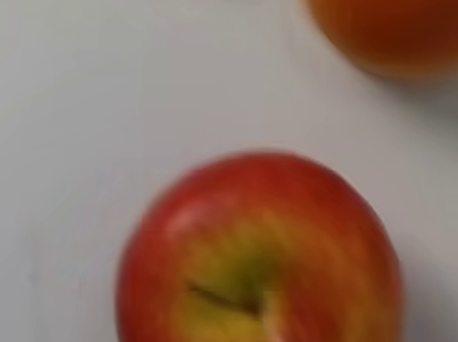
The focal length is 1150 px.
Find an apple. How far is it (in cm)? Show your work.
Location: (260, 274)
Opposite edges: (116, 304), (402, 304)
Apparent size = 402 - 116 = 286 px
Real size ~ 7.5 cm
Depth = focal length * real size / apparent size = 1150 * 7.5 / 286 = 30.2 cm
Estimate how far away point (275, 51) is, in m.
0.39
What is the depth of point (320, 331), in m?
0.29
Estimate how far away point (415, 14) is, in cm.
33.8
